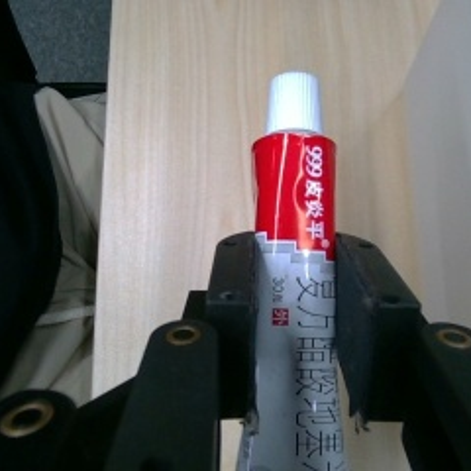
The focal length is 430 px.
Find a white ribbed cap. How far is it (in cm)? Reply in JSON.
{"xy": [293, 93], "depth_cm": 12.2}
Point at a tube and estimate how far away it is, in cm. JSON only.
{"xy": [293, 436], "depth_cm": 8.8}
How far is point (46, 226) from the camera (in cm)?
29.7
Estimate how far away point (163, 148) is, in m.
0.25
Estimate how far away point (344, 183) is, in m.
0.24
